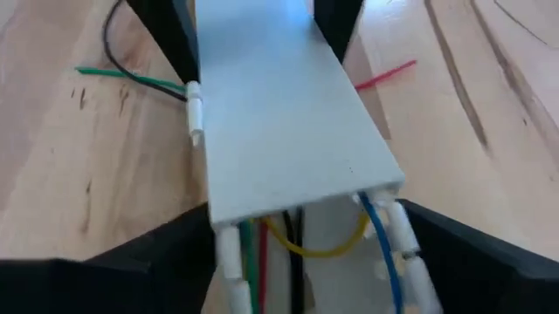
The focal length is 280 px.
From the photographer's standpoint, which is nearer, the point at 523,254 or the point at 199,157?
the point at 523,254

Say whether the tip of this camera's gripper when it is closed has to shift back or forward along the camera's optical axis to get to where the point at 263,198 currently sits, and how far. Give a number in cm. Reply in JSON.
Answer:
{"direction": "back", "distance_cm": 3.0}

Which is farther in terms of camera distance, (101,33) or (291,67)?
(101,33)

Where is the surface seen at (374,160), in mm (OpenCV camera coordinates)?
(27, 0, 83)

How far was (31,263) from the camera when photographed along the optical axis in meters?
0.035

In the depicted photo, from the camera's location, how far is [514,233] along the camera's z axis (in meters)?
0.122

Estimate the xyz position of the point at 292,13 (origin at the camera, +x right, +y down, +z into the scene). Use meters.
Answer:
(0.004, -0.063, 0.120)

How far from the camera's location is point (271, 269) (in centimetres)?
11.7

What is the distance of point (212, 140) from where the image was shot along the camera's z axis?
8.9cm

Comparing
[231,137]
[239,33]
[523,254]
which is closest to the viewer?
[523,254]

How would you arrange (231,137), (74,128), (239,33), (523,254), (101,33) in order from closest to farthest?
(523,254)
(231,137)
(239,33)
(74,128)
(101,33)

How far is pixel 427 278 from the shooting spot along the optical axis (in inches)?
3.14

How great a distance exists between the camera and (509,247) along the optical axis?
0.217ft

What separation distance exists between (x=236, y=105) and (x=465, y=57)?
0.520 feet

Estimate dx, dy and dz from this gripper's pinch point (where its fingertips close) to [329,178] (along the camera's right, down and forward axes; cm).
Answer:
(0.4, -1.4, -2.8)

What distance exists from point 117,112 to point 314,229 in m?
0.113

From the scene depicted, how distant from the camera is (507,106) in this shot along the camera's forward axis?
0.157m

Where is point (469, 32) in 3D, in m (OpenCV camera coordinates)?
(0.125, -0.086, 0.186)

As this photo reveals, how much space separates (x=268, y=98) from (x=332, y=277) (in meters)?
0.076

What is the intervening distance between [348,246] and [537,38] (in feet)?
0.643

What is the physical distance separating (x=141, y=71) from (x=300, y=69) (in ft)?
0.331

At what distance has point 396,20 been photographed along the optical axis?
0.621 feet

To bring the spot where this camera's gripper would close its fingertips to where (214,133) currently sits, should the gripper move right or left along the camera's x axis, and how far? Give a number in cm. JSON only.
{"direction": "left", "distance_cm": 3.2}

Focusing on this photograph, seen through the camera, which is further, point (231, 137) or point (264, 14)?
point (264, 14)

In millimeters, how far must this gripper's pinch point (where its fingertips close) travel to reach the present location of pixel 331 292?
35

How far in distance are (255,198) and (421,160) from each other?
96mm

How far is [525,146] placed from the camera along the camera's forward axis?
0.144 m
